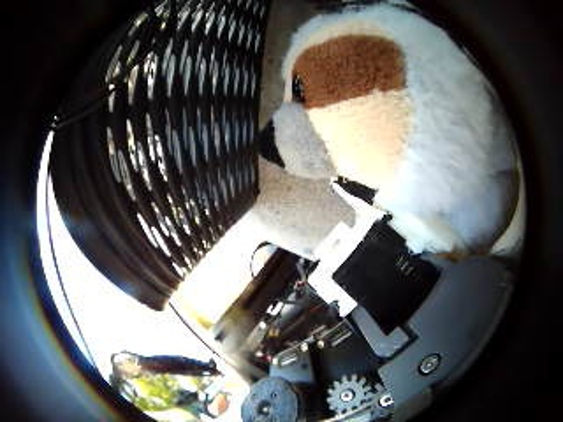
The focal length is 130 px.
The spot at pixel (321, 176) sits 10.0 centimeters from the camera.
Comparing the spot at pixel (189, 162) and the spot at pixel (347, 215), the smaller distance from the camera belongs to the spot at pixel (189, 162).
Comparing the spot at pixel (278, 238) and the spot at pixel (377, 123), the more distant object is the spot at pixel (278, 238).
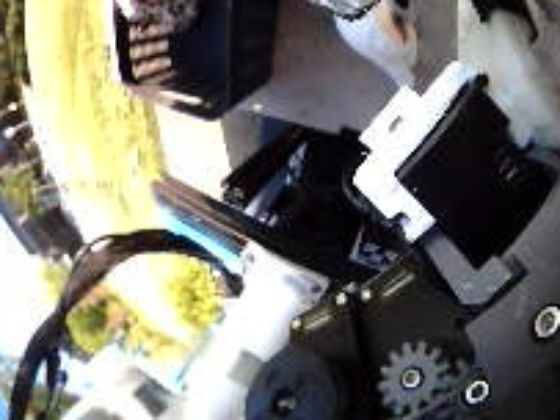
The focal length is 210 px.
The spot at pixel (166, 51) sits 34.5 centimeters from the camera.
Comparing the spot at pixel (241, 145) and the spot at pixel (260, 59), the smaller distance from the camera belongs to the spot at pixel (260, 59).
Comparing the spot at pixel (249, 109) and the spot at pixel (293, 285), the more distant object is the spot at pixel (249, 109).
